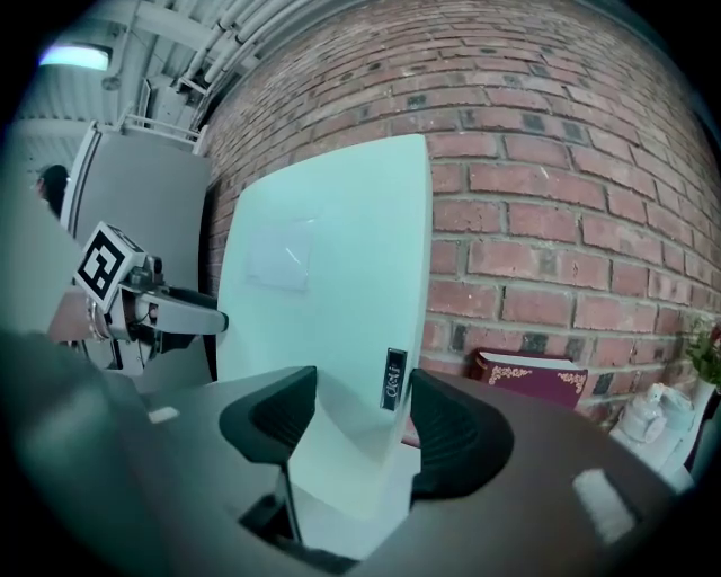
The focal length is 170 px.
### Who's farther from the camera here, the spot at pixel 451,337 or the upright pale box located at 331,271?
The spot at pixel 451,337 is more distant.

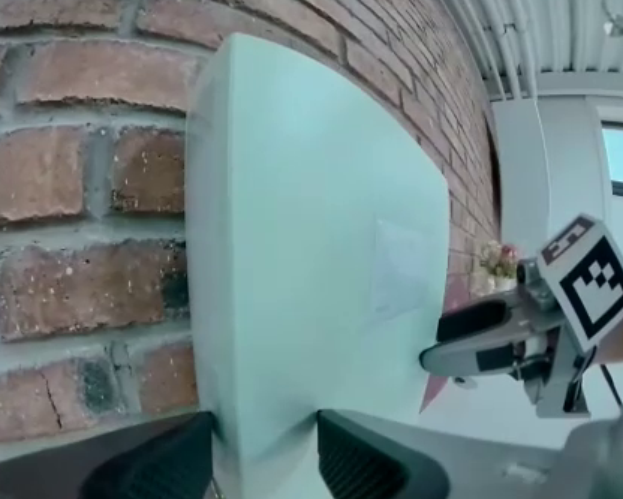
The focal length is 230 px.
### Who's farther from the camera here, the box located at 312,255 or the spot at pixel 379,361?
The spot at pixel 379,361 is more distant.

